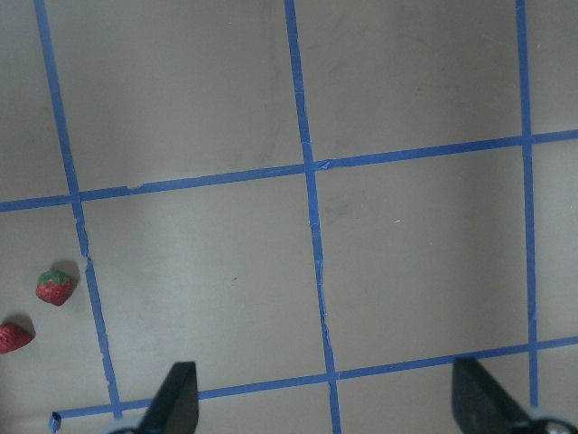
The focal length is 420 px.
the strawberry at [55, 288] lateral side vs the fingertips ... Left.
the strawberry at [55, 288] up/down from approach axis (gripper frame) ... Down: 38 mm.
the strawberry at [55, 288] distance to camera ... 415 mm.
